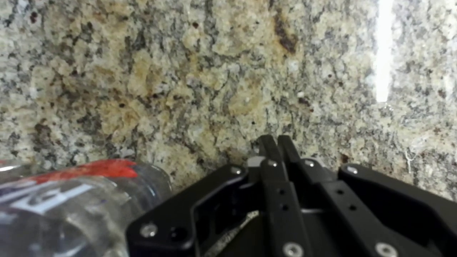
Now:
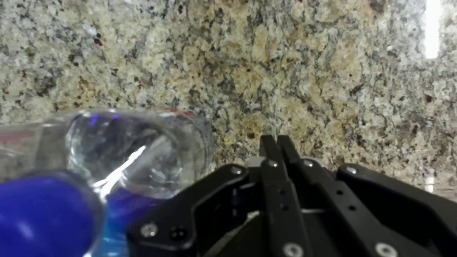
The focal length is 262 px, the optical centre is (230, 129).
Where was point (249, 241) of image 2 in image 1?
on the gripper
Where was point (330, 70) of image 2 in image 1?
[228, 115]
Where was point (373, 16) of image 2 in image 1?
[283, 55]
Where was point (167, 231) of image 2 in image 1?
on the gripper
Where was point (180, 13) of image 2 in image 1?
[33, 22]
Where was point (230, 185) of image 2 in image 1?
on the gripper
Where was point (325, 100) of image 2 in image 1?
[220, 152]
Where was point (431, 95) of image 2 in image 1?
[347, 155]
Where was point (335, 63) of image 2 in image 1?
[234, 106]
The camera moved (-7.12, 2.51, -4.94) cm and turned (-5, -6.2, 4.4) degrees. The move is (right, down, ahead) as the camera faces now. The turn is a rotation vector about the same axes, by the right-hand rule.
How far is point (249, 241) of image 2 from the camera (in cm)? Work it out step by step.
In image 1: it moves with the camera, so can't triangulate
Estimated depth ~ 8.3 cm
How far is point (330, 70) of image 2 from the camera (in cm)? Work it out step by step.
In image 1: (228, 115)
Lens distortion: small
Corrected for the turn = (228, 115) rotated by (5, 6.2, -4.4) degrees = (255, 91)
Shift in x = 255 - 330 = -75 px
Pixels from centre = 255 - 230 = 25 px
Depth = (focal length * move right - pixels from centre * move ahead) / shift = (262 * (-7.12) - 25 * (-4.94)) / (-75) = (-1865.44 - (-123.5)) / (-75) = -1741.94 / (-75) = 23.2 cm
